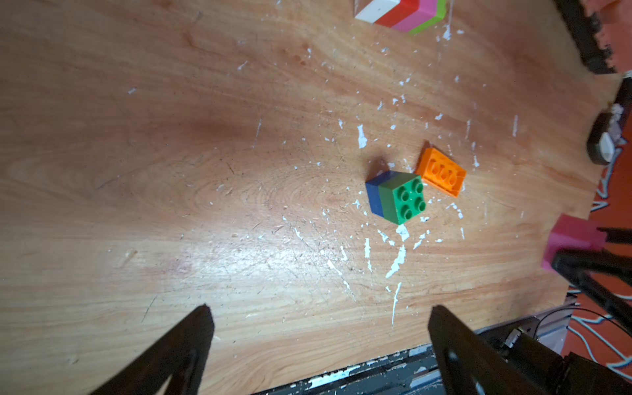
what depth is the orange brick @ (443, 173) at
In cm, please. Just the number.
24.4
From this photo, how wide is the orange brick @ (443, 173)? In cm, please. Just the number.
3.2
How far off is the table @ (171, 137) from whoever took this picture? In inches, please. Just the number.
5.6
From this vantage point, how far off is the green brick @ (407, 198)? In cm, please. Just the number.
18.1
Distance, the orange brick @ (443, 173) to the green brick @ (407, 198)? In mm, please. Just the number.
93
